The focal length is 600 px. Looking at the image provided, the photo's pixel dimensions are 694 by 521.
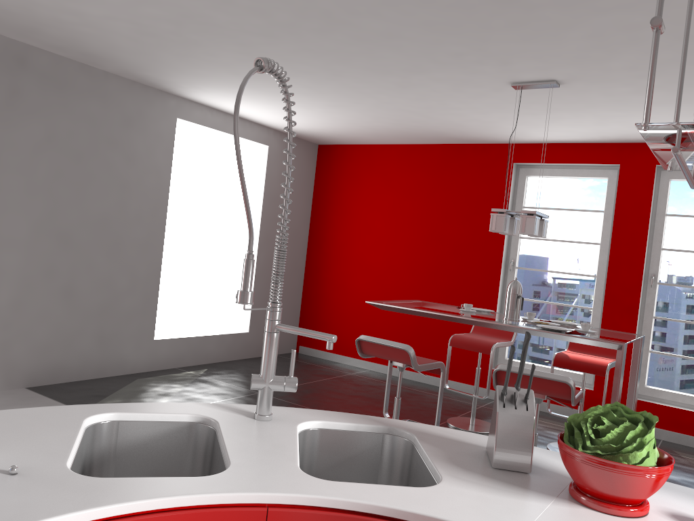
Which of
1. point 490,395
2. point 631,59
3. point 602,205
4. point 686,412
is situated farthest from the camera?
point 490,395

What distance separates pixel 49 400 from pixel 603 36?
4367mm

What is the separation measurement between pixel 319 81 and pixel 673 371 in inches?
156

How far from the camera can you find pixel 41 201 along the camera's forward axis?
465 cm

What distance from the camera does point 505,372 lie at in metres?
3.07

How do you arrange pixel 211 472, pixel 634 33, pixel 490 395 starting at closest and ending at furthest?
pixel 211 472, pixel 634 33, pixel 490 395

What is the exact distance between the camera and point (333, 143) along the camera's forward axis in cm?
727

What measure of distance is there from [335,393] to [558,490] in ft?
14.5

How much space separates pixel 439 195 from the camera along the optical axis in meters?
6.53

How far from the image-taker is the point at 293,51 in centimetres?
395

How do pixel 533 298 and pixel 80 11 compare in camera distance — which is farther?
pixel 533 298

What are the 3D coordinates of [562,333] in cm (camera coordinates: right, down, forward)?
(126, 43, 352)

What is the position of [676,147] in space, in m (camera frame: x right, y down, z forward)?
(0.56, -0.19, 1.03)

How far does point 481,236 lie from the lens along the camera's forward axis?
246 inches

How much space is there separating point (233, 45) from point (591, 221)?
12.2 feet

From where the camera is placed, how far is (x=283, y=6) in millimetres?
3204

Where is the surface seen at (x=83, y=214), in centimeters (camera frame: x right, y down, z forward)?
(-217, -38, 495)

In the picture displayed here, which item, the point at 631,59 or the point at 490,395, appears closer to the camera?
the point at 631,59

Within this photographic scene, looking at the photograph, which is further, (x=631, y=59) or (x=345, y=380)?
(x=345, y=380)

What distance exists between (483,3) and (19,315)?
396cm

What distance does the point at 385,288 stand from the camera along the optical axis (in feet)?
22.5

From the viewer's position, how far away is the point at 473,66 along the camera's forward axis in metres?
3.84

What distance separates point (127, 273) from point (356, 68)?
276 cm
